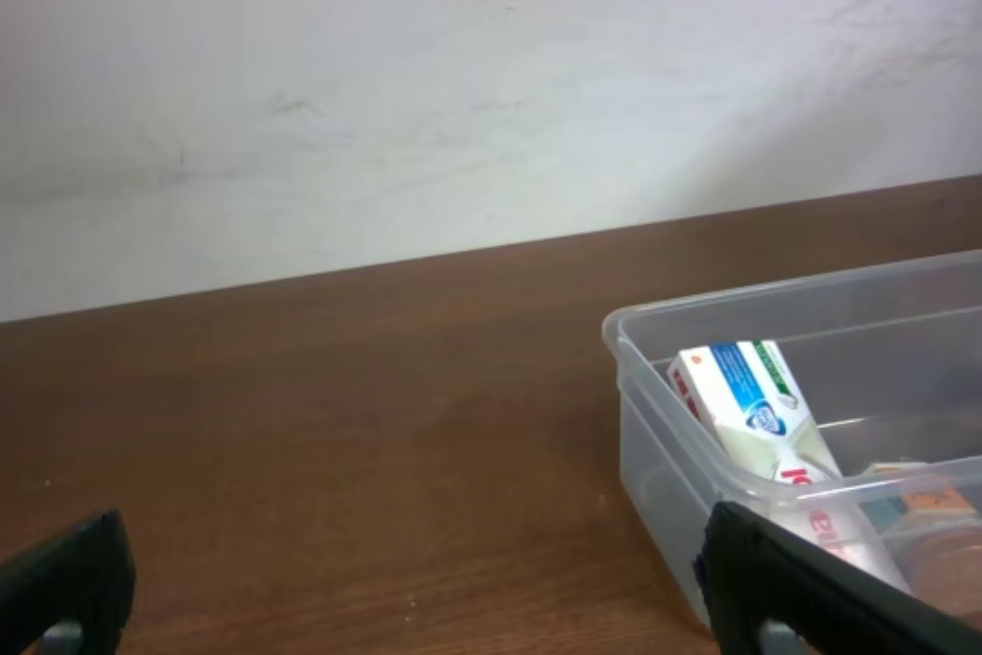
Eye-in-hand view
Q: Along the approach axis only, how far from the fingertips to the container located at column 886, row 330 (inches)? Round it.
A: 8
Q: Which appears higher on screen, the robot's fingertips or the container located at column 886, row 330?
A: the container located at column 886, row 330
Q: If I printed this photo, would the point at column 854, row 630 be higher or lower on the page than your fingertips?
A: lower
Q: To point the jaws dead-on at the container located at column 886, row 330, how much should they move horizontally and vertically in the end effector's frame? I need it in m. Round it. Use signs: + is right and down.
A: 0.25, 0.07
